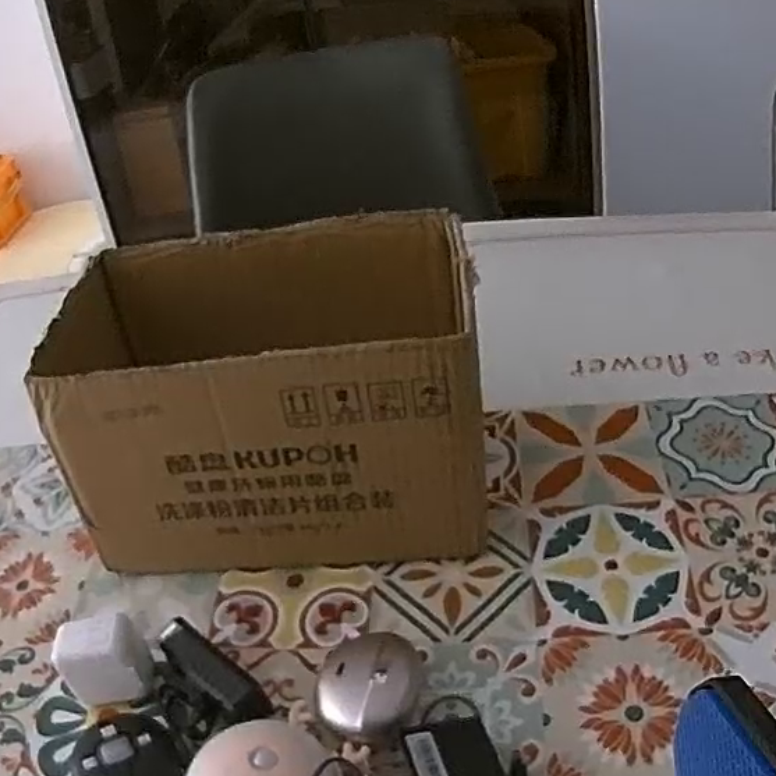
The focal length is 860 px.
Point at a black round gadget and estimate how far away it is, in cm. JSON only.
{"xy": [124, 762], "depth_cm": 38.6}
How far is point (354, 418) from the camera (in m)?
0.421
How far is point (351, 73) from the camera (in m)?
1.048
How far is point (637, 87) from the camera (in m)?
1.105
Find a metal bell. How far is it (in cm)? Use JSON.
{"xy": [371, 693], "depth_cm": 39.5}
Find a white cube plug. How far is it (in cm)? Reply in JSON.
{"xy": [99, 658], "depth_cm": 42.0}
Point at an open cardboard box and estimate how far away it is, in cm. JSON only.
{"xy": [270, 407], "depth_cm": 42.0}
